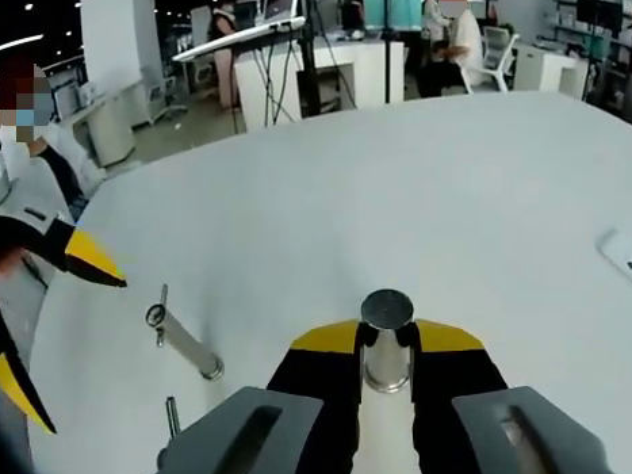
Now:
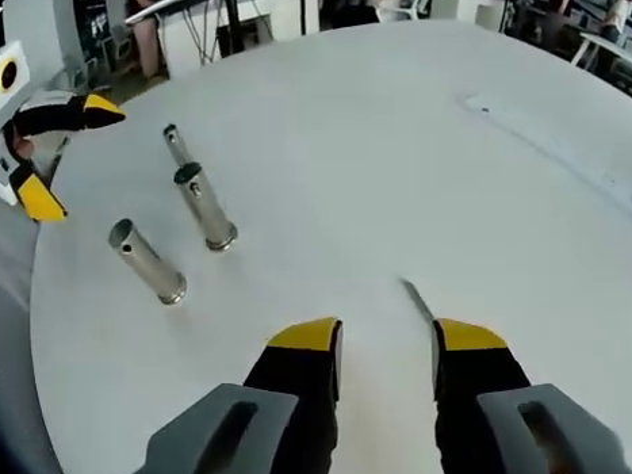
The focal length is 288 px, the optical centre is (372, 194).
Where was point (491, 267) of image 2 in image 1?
out of view
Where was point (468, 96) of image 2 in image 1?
[600, 232]
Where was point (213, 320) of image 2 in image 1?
out of view
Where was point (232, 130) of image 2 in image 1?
[271, 264]
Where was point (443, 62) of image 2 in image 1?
[561, 164]
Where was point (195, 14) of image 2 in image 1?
[275, 53]
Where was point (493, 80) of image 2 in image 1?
[619, 196]
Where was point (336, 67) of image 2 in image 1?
[429, 163]
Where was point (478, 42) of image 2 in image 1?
[587, 127]
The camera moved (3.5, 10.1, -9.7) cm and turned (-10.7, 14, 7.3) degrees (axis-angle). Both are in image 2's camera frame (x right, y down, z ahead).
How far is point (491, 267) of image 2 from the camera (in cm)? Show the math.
Match in image 1: out of view, so can't triangulate
Estimated depth ≈ 17.8 cm
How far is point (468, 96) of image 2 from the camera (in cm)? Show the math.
Match in image 1: (600, 232)
Lens distortion: too large to triangulate
Estimated depth ≈ 36.5 cm
